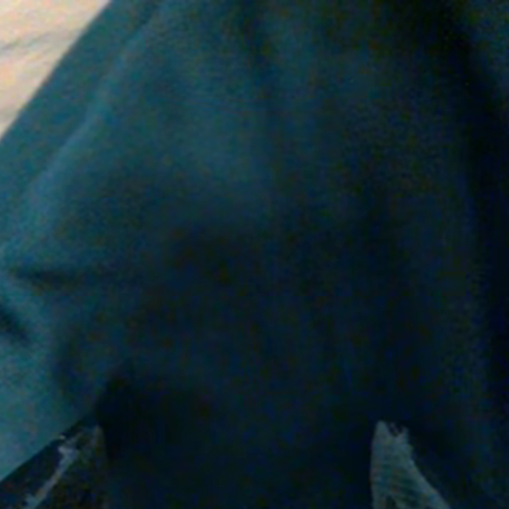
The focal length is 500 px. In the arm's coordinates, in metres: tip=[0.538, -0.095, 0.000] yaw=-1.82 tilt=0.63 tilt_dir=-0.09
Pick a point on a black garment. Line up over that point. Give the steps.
Black garment: pixel (316, 222)
Where the gripper would land: (242, 452)
Error right in the image ≈ 0.016 m
Error up in the image ≈ 0.048 m
Image right, in the arm's axes = (cos(yaw), sin(yaw)) = (cos(-1.82), sin(-1.82)) = (-0.247, -0.969)
Image up, in the arm's axes = (-sin(yaw), cos(yaw)) = (0.969, -0.247)
Move = error right × image right + error up × image up = 0.016 × (-0.247, -0.969) + 0.048 × (0.969, -0.247) = (0.043, -0.027) m
Target = tip + move = (0.538, -0.095) + (0.043, -0.027) = (0.581, -0.122) m
Length of the move = √(0.043² + (-0.027)²) = 0.051 m
Lined up before moving (within 0.02 m)? 0.051 ≥ 0.02, so no
